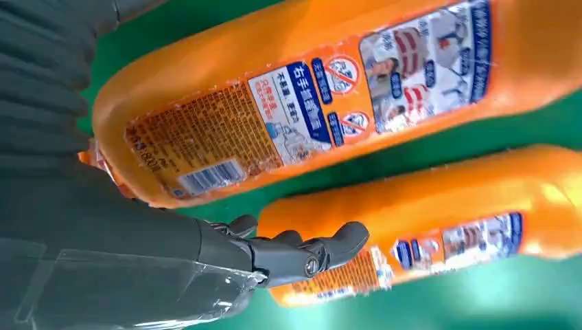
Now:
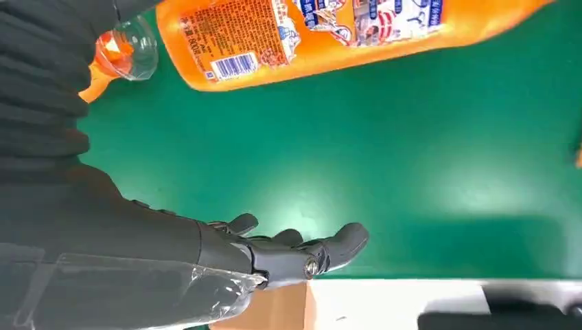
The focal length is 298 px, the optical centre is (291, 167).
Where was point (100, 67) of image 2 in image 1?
hidden
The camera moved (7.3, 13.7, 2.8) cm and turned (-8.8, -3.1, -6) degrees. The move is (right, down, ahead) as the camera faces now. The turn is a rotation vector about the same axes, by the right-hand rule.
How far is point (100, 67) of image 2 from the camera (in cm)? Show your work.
Same point in image 1: hidden, so can't triangulate
Depth by eye ≈ 24.4 cm
